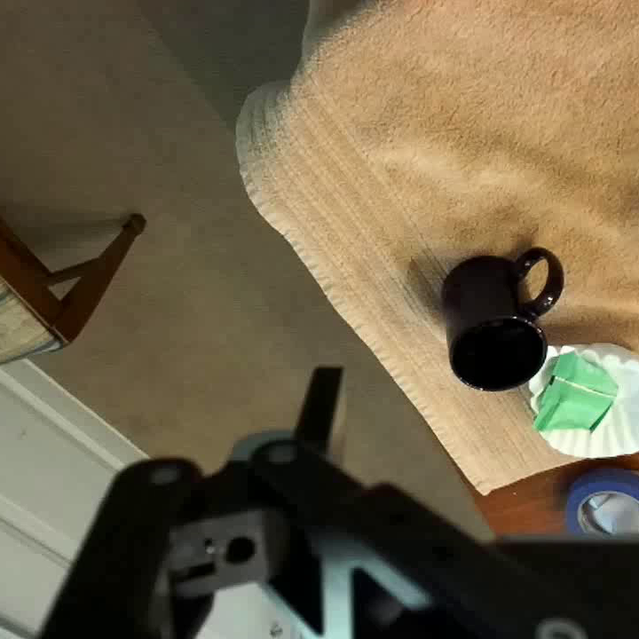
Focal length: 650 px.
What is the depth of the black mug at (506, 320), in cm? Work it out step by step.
True size: about 11.6 cm
Opposite edges: (497, 257), (516, 386)
Size in the image = sqrt((516 - 497)^2 + (386 - 257)^2) = 130 px
Depth = focal length * true size / size in the image = 650 * 11.6 / 130 = 58.0 cm
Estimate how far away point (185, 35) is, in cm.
123.0
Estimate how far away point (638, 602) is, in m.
0.084
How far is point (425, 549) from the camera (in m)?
0.085
